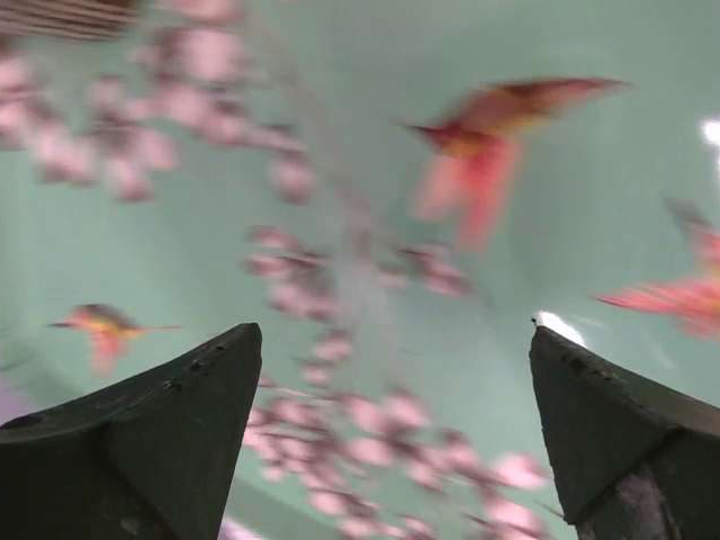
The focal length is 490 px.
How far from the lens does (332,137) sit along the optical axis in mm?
171

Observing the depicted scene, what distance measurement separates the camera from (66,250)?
24.3cm

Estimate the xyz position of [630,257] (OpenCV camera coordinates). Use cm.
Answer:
(8.6, -0.4, 14.6)

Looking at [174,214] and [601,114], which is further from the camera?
[174,214]

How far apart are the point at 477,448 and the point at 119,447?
0.488ft

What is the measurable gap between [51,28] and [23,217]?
11.2 centimetres

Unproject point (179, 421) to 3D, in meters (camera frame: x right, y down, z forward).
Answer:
(-0.036, 0.030, 0.100)

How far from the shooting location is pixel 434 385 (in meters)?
0.190

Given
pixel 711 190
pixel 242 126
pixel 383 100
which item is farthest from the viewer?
pixel 242 126

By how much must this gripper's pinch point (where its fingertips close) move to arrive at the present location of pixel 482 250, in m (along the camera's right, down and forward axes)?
(0.032, -0.027, 0.015)

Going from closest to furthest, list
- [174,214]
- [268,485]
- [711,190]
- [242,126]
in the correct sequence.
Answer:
[711,190], [242,126], [174,214], [268,485]

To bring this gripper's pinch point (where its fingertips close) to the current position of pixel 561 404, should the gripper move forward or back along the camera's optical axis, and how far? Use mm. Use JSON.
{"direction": "back", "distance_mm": 33}

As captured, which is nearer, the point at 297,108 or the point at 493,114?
the point at 493,114

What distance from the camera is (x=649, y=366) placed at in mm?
155

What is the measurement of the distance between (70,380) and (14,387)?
0.025 meters

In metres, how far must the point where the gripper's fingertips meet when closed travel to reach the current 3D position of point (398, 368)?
0.049

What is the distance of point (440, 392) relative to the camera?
7.48 inches

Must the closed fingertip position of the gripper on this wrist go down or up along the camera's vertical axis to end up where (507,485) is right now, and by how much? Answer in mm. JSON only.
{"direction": "down", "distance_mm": 69}

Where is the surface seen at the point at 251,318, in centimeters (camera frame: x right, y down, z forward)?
(-4.6, 2.1, 21.4)

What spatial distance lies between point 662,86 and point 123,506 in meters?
0.160

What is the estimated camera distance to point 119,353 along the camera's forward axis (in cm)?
25.6

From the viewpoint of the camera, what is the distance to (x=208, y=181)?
19.7cm

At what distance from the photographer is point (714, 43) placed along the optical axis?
0.397ft

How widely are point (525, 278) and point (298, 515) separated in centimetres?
17.3

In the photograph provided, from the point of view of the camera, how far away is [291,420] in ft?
0.743

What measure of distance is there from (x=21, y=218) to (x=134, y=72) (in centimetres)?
10.7
